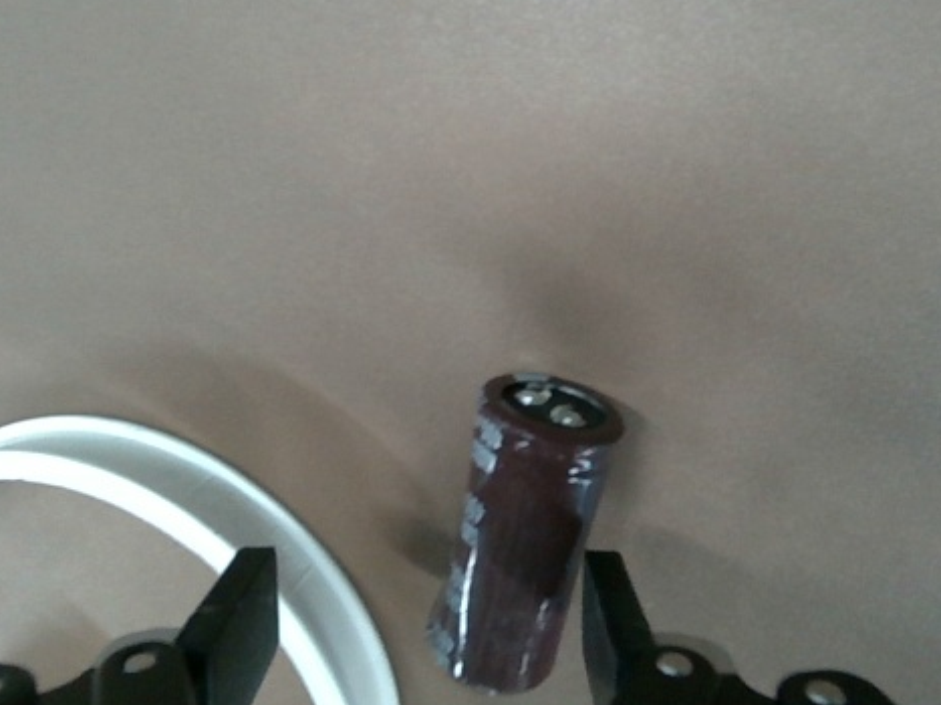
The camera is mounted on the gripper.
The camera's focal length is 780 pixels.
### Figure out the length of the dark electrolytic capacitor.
~6.6 centimeters

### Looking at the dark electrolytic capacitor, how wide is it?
~2.4 centimeters

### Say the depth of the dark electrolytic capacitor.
~14.8 centimeters

